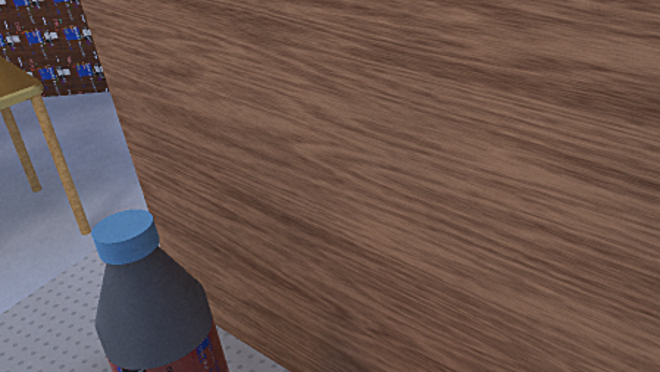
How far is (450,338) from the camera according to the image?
1.345ft

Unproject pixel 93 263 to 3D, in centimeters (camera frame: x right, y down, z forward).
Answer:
(-19.8, 6.6, 73.1)

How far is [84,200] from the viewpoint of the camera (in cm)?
261.8

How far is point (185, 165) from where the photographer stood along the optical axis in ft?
1.77

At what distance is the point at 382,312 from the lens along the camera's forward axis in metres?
0.45

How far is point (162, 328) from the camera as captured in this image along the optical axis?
43.2 centimetres

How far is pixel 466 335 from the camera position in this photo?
39.9 centimetres

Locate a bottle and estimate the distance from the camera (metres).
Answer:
(168, 362), 0.440 metres

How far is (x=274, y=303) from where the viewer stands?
53.9cm

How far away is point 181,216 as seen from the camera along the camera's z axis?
58.3 centimetres

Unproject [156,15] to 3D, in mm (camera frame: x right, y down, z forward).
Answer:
(-97, -97, 478)
